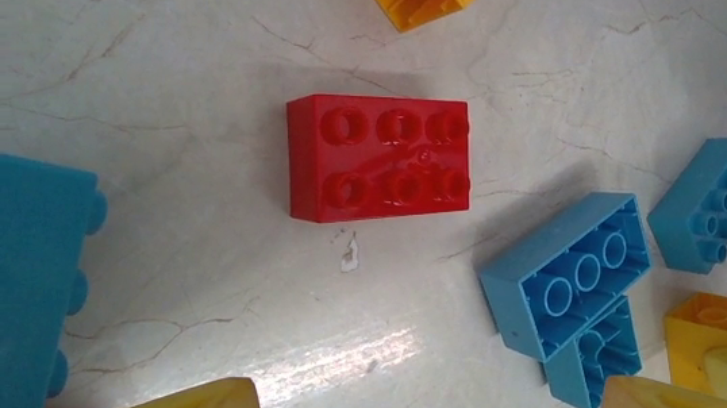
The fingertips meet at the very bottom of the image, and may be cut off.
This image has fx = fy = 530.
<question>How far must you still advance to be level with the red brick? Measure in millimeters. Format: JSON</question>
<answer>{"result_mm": 62}</answer>
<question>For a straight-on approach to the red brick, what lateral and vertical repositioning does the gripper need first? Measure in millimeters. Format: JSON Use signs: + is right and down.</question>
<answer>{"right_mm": -13, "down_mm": -23}</answer>
